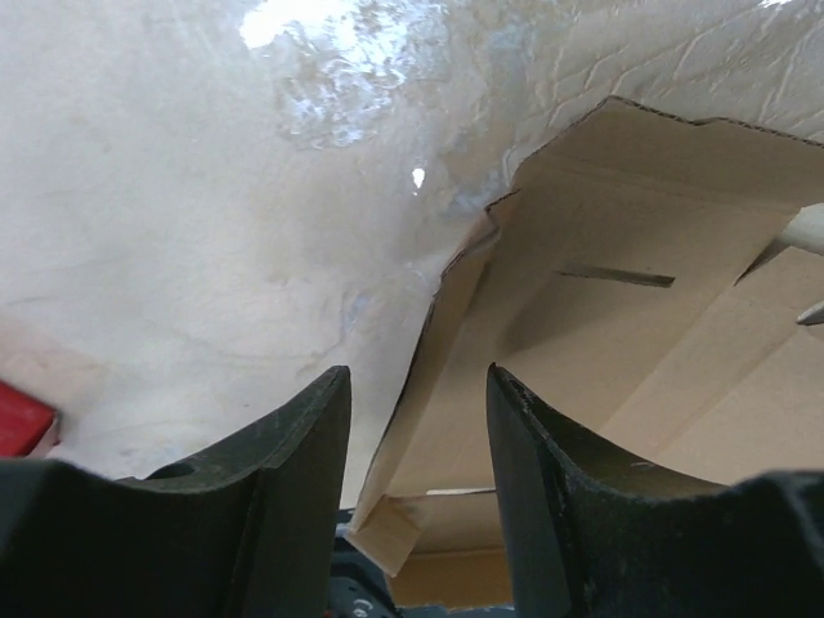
fingertip-to-thin brown cardboard paper box located at <590, 283> distance: 5.8 cm
